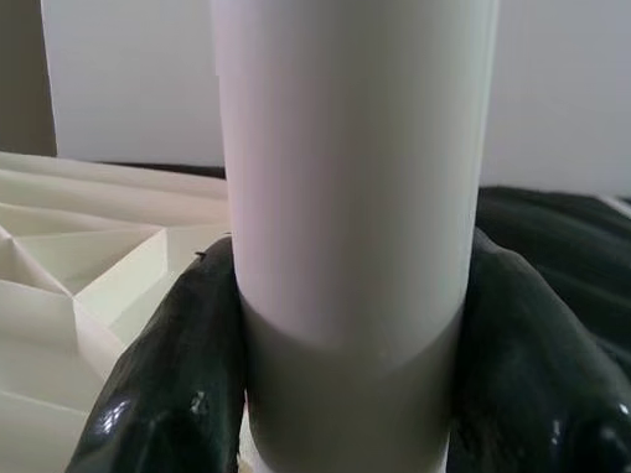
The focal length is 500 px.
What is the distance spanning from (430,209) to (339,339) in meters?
0.020

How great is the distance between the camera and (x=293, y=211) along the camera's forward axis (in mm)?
61

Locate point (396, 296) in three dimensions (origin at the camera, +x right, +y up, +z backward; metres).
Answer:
(0.010, -0.007, -0.064)

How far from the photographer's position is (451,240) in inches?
2.54

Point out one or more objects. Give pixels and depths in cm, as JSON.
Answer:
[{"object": "leg", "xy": [355, 165], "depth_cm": 5.8}]

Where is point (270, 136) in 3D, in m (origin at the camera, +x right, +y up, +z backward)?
(-0.005, 0.012, -0.060)

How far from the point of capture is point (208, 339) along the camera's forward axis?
0.063 metres

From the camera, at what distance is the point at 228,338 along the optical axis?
6.6 centimetres

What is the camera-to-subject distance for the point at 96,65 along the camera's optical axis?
1.741 feet

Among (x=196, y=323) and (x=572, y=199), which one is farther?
(x=572, y=199)

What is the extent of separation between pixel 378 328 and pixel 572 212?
46.5cm

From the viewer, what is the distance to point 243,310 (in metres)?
0.072

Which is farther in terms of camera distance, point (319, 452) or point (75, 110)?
point (75, 110)

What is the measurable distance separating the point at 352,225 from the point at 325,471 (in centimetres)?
4.0

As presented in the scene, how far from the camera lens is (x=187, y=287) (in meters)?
0.069

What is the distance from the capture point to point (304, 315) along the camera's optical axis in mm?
66

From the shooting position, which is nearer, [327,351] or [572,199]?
[327,351]
